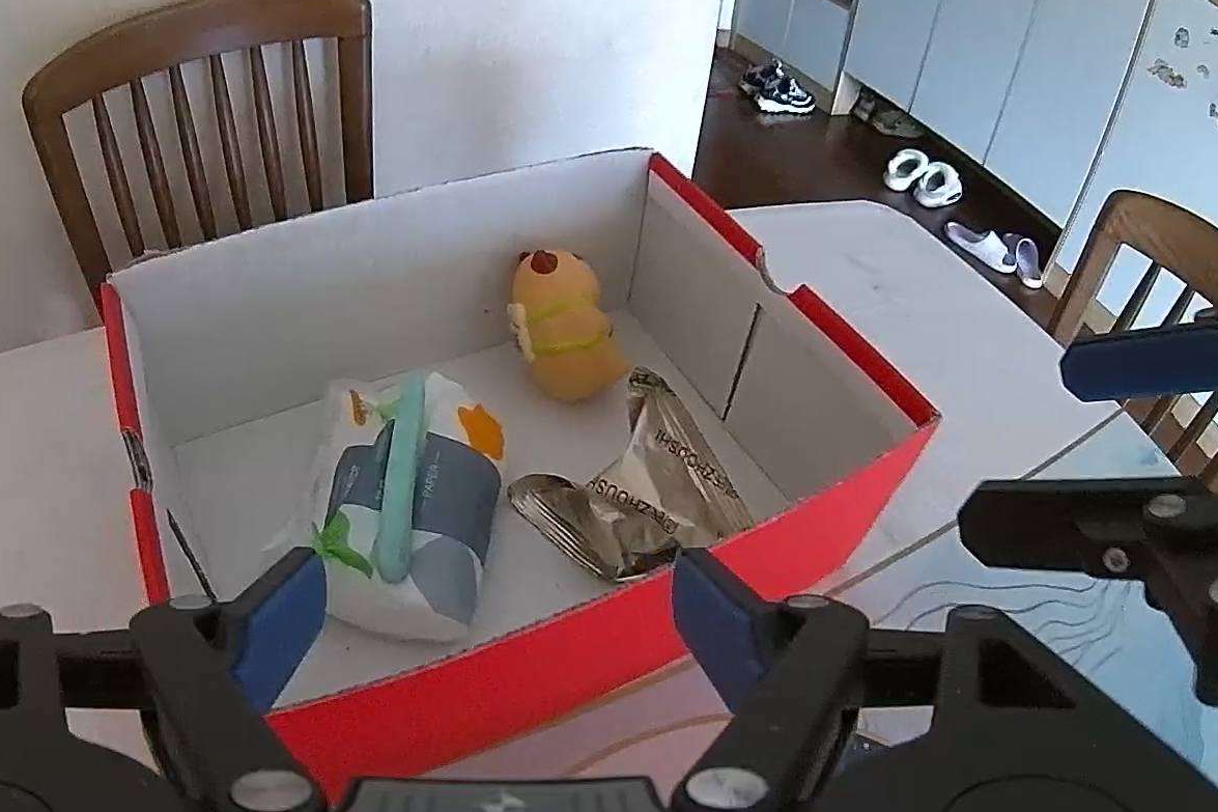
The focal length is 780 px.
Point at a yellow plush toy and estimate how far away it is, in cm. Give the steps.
Position in the image: (564, 334)
Edges: (535, 250), (589, 400)
Size in pixels = sqrt((589 - 535)**2 + (400 - 250)**2) = 159 px
True size ~ 7.8 cm
Distance = focal length * true size / size in pixels = 780 * 7.8 / 159 = 38.3 cm
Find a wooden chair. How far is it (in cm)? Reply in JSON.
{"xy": [215, 30], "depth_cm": 84.0}
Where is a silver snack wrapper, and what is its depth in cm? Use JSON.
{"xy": [633, 506], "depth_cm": 31.0}
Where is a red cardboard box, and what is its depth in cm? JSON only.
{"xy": [647, 637], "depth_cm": 25.3}
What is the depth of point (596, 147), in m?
1.263
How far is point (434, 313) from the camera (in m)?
0.396
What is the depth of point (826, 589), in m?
0.330
